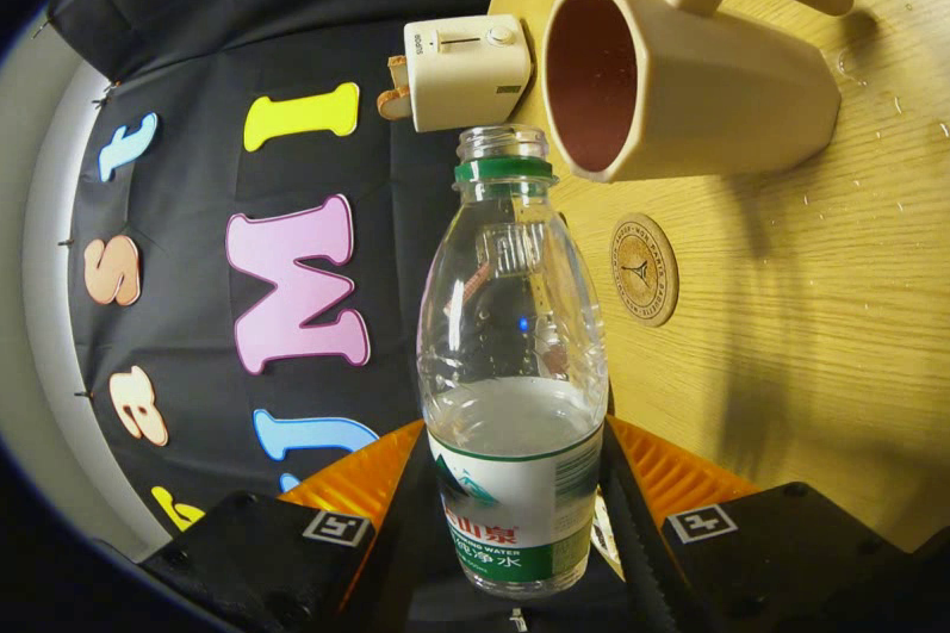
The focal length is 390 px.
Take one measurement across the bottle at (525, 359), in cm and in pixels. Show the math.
Real size ≈ 5.4 cm
Edges: (419, 372), (603, 351)
Size in pixels = sqrt((603 - 419)^2 + (372 - 351)^2) = 185 px
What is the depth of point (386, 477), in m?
0.095
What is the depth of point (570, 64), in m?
0.147
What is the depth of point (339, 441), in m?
0.609
